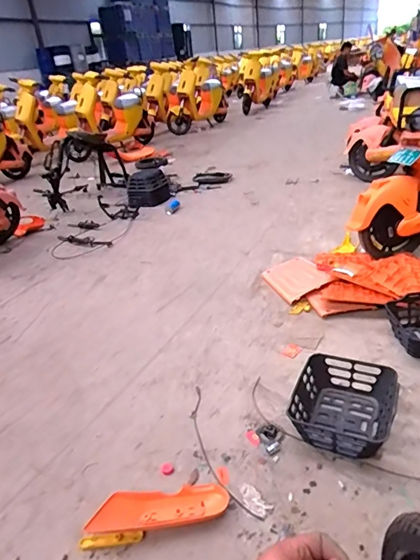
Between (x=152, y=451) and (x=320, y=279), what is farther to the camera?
(x=320, y=279)

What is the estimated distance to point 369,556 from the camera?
0.991 metres

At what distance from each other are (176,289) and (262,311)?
0.535m

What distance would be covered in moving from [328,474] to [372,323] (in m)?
0.827

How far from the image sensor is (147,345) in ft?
6.065

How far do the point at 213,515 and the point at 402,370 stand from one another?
2.928ft

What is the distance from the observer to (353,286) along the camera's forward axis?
206.5cm

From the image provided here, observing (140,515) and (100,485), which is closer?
(140,515)

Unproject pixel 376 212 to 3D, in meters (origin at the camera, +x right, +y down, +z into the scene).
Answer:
(0.870, -0.354, 2.240)

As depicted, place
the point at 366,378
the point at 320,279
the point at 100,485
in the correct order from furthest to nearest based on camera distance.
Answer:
the point at 320,279 → the point at 366,378 → the point at 100,485

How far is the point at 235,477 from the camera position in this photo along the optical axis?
1203 millimetres

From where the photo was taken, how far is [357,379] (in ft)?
4.830

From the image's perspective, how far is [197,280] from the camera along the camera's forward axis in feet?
7.917

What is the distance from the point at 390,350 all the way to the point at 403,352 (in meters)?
0.048

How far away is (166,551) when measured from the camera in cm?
104.3

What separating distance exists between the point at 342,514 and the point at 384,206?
1.615 meters

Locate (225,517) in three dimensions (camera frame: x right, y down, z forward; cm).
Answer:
(3.9, 60.8, 109.5)

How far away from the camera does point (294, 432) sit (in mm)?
1352

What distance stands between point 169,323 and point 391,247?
4.301 ft

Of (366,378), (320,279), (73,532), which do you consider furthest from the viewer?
(320,279)

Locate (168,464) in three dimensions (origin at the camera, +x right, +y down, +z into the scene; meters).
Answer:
(-0.123, 0.543, 1.260)

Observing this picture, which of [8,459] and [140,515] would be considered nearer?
[140,515]

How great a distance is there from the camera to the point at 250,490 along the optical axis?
115.5cm
